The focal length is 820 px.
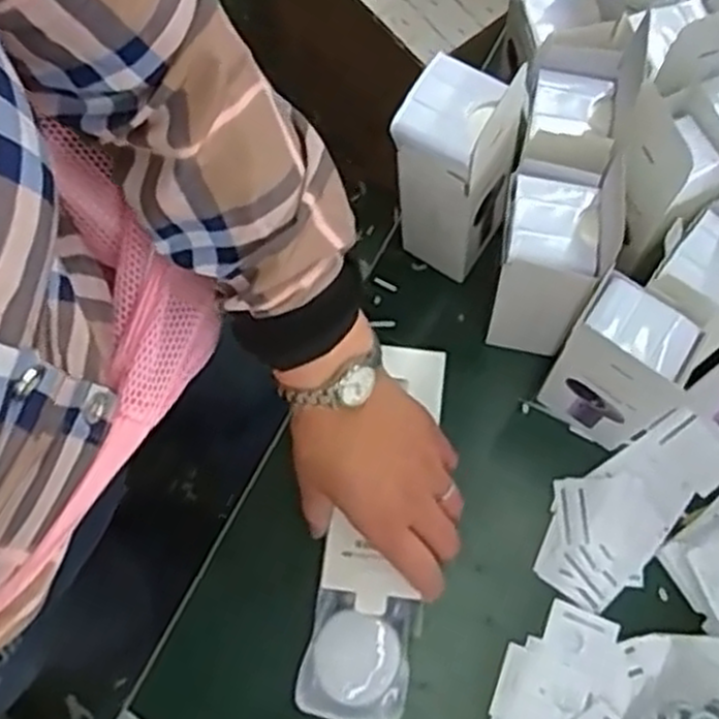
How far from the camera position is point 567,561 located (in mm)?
610

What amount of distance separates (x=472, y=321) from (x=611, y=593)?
219 mm

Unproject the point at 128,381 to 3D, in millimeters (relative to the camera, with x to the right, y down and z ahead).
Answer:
(-118, 8, 439)

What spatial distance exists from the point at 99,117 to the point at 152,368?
0.468 ft

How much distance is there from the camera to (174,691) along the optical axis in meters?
0.62

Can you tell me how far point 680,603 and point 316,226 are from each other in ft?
1.28

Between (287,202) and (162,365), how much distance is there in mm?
118

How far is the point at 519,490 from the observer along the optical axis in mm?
631

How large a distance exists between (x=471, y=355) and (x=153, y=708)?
1.077 feet

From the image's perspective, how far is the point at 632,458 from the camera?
0.62 m

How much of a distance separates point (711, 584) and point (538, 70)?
0.36 meters

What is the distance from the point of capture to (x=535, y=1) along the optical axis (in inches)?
21.53

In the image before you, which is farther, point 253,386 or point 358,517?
point 253,386

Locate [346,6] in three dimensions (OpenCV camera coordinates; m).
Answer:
(-0.018, -0.461, 1.012)

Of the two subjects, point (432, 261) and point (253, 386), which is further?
point (253, 386)

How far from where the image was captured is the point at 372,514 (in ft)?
1.70

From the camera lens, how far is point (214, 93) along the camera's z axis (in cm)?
34.4

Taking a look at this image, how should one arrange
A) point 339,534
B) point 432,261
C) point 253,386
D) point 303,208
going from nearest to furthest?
point 303,208 → point 339,534 → point 432,261 → point 253,386

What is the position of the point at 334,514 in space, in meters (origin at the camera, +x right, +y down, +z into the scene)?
(-0.015, 0.098, 0.573)

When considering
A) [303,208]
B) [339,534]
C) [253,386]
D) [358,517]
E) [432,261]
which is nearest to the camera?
[303,208]

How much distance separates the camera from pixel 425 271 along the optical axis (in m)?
0.68

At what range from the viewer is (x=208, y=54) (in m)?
0.33
